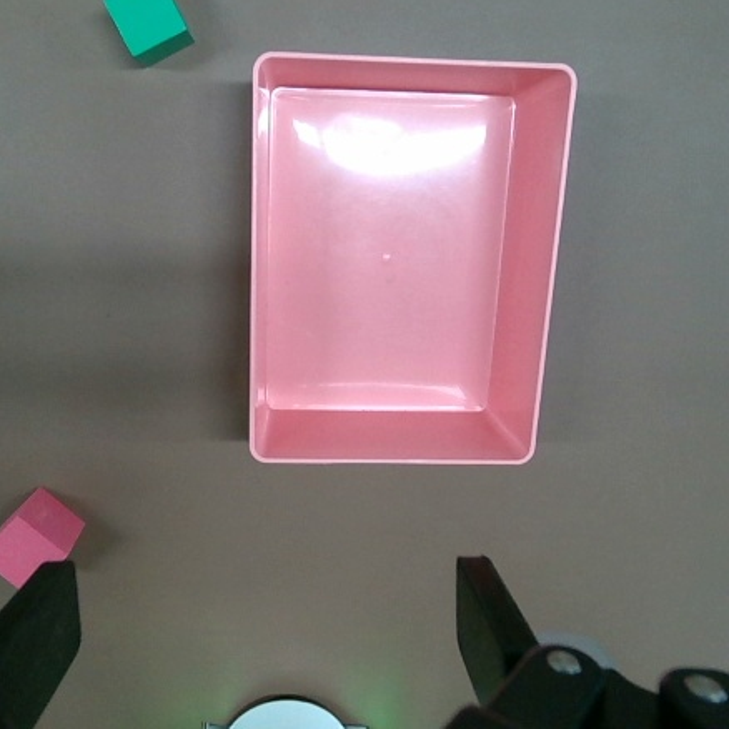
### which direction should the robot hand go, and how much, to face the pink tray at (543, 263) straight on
You'd go 20.4 centimetres to the right and 7.3 centimetres up.

